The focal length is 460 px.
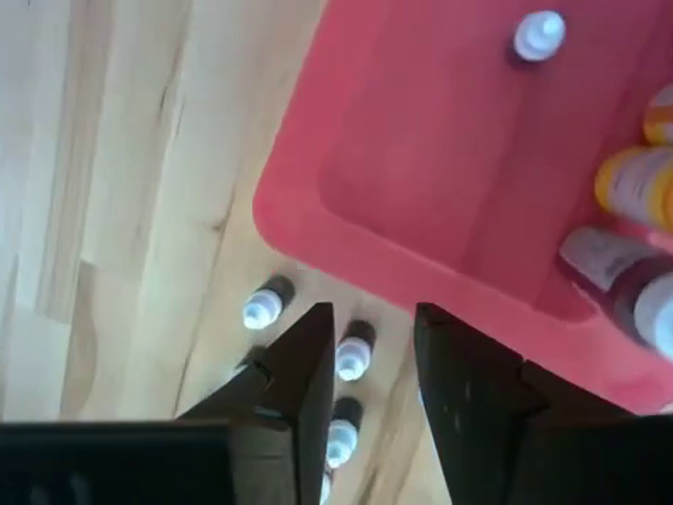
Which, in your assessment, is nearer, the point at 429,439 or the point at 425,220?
the point at 425,220

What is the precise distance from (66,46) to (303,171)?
0.511 ft

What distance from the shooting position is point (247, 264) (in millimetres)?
268

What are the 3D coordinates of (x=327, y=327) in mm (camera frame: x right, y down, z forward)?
(-2, 15, 91)

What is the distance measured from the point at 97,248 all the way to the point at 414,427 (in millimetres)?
223

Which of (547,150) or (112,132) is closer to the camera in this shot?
(547,150)

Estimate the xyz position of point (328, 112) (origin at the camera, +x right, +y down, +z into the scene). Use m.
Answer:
(-0.004, -0.073, 0.240)

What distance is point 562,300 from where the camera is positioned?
0.238 m

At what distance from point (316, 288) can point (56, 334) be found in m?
0.184

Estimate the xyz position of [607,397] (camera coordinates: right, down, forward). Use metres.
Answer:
(0.147, 0.079, 0.245)

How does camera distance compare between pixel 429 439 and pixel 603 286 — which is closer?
pixel 603 286

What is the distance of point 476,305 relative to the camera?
247 mm

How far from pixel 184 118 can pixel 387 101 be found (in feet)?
0.374

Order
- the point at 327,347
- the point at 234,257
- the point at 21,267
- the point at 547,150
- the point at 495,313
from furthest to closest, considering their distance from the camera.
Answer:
the point at 21,267
the point at 234,257
the point at 495,313
the point at 547,150
the point at 327,347

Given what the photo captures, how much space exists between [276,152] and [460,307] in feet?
0.432

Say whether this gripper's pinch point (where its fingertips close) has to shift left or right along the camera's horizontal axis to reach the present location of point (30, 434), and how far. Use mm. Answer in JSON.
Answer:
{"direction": "left", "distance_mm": 35}

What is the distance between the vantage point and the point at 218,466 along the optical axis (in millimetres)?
36

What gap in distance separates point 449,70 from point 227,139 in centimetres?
12.3

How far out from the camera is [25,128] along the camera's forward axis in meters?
0.276

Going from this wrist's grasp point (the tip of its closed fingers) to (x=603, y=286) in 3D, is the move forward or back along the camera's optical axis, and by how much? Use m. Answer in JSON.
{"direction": "forward", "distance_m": 0.064}

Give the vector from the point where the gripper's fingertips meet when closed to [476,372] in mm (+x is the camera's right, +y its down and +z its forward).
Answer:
(11, 1, -36)

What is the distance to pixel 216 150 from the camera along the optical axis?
25.6 centimetres

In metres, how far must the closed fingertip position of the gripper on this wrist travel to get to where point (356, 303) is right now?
0.152

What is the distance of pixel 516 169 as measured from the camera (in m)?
0.229

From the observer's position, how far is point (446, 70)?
0.738 feet

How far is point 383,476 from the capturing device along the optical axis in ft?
0.924

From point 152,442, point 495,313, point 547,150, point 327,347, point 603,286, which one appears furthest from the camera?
point 495,313
